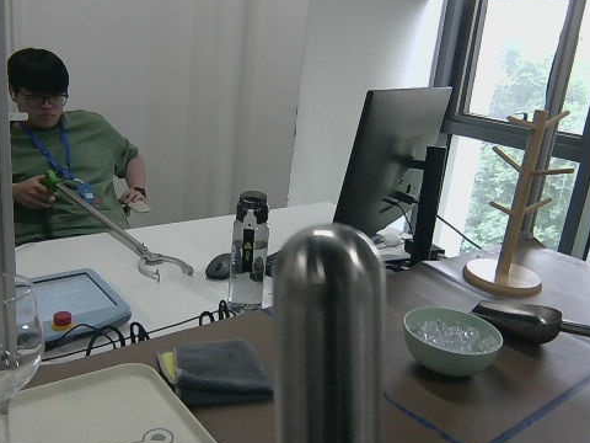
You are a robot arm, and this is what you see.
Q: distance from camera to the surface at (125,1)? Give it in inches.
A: 99.3 in
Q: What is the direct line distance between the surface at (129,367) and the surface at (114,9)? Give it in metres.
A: 2.195 m
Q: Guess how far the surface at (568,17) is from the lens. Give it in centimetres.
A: 144.4 cm
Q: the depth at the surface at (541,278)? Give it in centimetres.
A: 118.0 cm
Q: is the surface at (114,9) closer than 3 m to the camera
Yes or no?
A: Yes
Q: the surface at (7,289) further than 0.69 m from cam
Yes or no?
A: No
